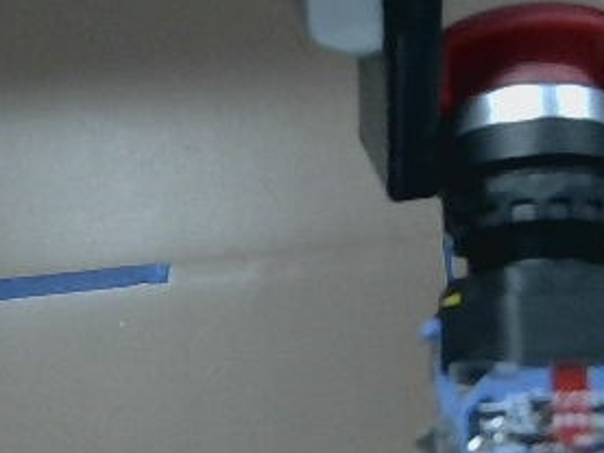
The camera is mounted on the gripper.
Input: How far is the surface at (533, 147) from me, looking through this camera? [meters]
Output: approximately 0.17 metres
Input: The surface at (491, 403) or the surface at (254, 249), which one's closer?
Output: the surface at (491, 403)
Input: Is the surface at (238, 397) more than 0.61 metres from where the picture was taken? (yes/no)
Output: no
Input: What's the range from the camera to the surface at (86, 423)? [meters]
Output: approximately 0.48 metres
